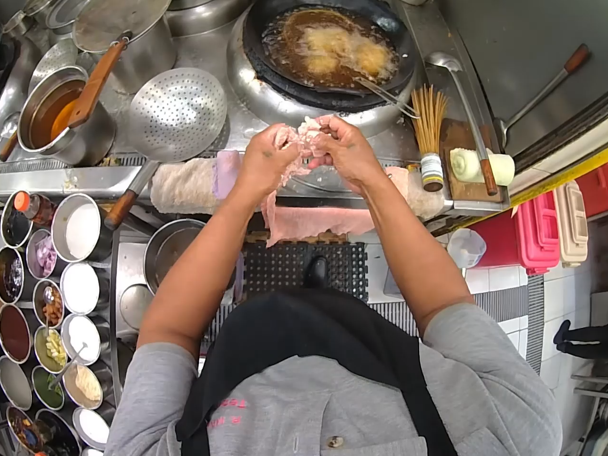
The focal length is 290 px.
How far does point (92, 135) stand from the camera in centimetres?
57.9

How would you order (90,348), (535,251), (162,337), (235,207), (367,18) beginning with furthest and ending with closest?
(535,251) > (367,18) > (90,348) > (235,207) > (162,337)

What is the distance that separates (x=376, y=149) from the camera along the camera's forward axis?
717 mm

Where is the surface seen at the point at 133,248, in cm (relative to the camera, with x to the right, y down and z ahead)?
(-72.1, 9.5, 109.1)

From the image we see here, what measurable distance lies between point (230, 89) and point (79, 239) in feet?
1.78

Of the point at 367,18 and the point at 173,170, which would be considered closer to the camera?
the point at 173,170

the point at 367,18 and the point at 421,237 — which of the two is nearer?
the point at 421,237

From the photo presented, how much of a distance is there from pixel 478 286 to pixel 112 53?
1834 mm

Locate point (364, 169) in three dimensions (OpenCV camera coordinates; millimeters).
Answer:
(85, -82, 404)

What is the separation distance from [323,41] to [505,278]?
1614 millimetres

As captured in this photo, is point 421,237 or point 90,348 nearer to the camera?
point 421,237

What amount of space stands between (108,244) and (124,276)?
2.097 feet

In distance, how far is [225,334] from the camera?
0.28m

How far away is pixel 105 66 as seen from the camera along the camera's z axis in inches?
14.88

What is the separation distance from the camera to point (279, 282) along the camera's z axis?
4.348ft

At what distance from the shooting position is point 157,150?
61.5cm

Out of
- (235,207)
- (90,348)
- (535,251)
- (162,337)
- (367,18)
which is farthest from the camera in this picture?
(535,251)

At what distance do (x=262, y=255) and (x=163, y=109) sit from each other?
83.4 centimetres

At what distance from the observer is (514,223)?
3.145 feet

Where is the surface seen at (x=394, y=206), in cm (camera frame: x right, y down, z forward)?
(12.7, -2.9, 39.9)

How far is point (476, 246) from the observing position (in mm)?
1014

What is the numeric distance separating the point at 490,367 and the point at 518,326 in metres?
1.71

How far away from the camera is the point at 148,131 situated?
2.059 feet
